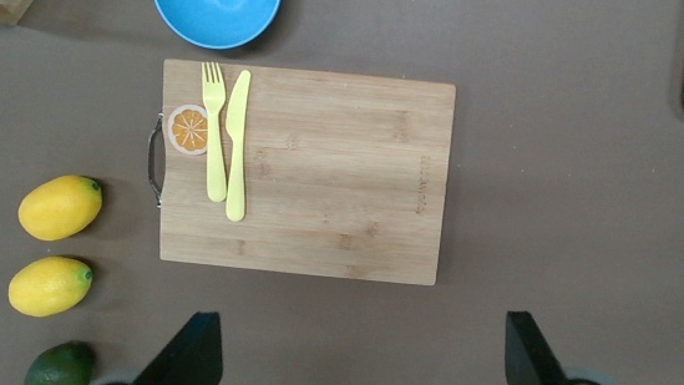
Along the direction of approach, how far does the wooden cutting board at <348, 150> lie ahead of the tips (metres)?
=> 0.389 metres
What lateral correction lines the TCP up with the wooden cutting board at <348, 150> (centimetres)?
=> Left by 4.4 centimetres
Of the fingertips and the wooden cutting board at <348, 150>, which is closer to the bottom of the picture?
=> The fingertips
